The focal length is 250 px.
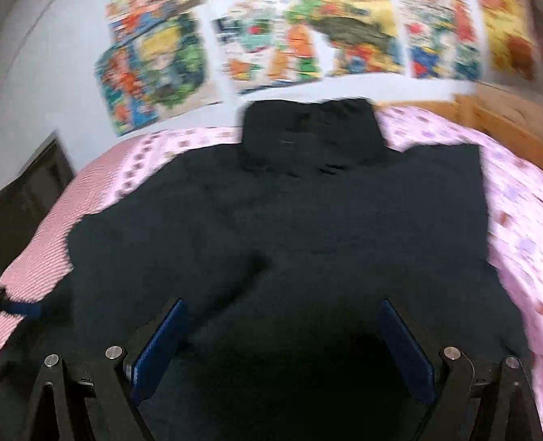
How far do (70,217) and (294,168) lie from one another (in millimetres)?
411

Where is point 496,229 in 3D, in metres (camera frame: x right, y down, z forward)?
(0.214, 0.006, 0.169)

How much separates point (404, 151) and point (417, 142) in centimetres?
9.0

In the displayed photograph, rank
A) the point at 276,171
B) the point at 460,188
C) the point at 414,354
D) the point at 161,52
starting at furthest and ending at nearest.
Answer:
the point at 161,52 > the point at 276,171 > the point at 460,188 > the point at 414,354

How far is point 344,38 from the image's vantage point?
1.789 feet

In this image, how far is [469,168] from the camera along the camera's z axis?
20.7 cm

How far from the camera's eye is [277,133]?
377mm

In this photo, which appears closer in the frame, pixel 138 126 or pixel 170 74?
pixel 170 74

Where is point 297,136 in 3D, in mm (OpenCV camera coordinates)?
(39, -130, 372)

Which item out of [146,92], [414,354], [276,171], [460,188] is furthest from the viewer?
[146,92]

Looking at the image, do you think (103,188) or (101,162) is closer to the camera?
(103,188)

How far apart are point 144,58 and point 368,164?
0.834m

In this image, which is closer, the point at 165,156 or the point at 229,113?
the point at 165,156

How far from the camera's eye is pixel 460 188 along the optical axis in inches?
7.56

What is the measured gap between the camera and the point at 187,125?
0.796m

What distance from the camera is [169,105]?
76.0 cm

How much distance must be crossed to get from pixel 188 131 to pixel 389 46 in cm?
58.8

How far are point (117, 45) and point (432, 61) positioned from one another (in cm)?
105.8

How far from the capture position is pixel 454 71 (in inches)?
19.62

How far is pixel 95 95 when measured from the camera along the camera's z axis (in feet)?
2.520

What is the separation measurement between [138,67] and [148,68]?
46 millimetres

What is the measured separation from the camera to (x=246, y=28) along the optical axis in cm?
57.6

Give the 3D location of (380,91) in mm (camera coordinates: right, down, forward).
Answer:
(308, -376, 610)
